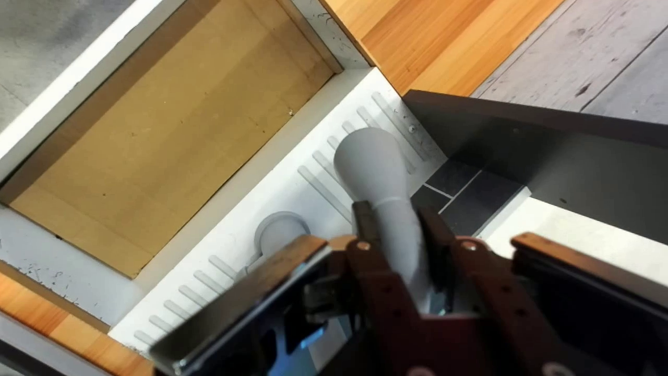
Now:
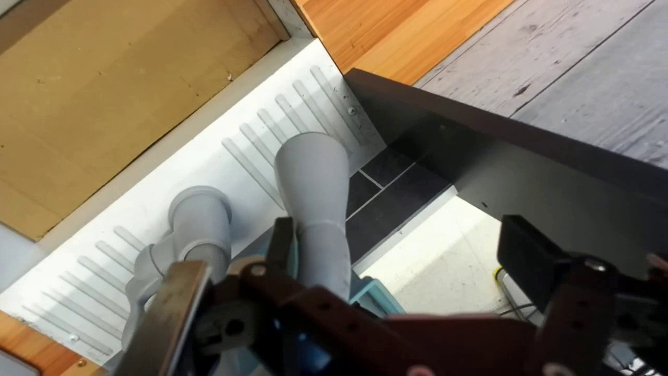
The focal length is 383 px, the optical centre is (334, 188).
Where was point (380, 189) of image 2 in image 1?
[449, 199]
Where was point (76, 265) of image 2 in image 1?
[178, 294]
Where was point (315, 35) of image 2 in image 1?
[373, 64]
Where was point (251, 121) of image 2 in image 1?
[322, 149]
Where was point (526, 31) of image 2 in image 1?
[575, 35]
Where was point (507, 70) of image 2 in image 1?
[563, 73]
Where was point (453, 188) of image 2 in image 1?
[526, 189]
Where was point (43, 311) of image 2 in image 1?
[150, 339]
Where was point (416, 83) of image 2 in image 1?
[471, 96]
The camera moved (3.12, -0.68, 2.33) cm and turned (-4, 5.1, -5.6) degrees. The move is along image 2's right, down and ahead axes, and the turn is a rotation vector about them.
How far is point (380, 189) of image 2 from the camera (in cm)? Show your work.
Same point in image 1: (449, 199)
Lens distortion: small
Without the rotation = (449, 199) rotated by (4, -5.1, 5.6) degrees = (412, 182)
Disparity in x = 412 - 380 = 32 px
Pixels from centre = 412 - 334 = 78 px
Depth = (focal length * move right - pixels from centre * move ahead) / disparity = (383 * 3.12 - 78 * 2.33) / 32 = (1194.96 - 181.74) / 32 = 1013.22 / 32 = 31.7 cm
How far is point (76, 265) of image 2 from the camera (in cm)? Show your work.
Same point in image 1: (178, 294)
Lens distortion: small
Without the rotation = (178, 294) rotated by (4, -5.1, 5.6) degrees = (131, 252)
Disparity in x = 131 - 76 = 55 px
Pixels from centre = 131 - 334 = -203 px
Depth = (focal length * move right - pixels from centre * move ahead) / disparity = (383 * 3.12 - (-203) * 2.33) / 55 = (1194.96 - (-472.99)) / 55 = 1667.95 / 55 = 30.3 cm
